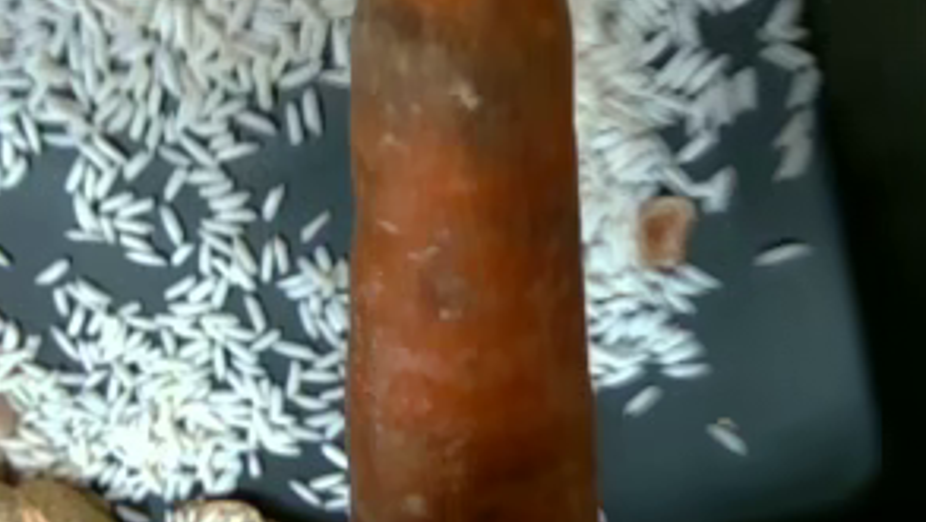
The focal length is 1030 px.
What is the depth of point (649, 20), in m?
0.136
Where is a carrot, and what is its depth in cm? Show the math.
Location: (472, 438)
Opposite edges: (352, 313), (582, 300)
Apparent size = sqrt((582 - 352)^2 + (313 - 300)^2) = 230 px
Physical size: about 1.8 cm
Distance from the camera = focal length * physical size / apparent size = 1030 * 1.8 / 230 = 8.1 cm
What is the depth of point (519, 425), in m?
0.078
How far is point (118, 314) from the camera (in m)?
0.167
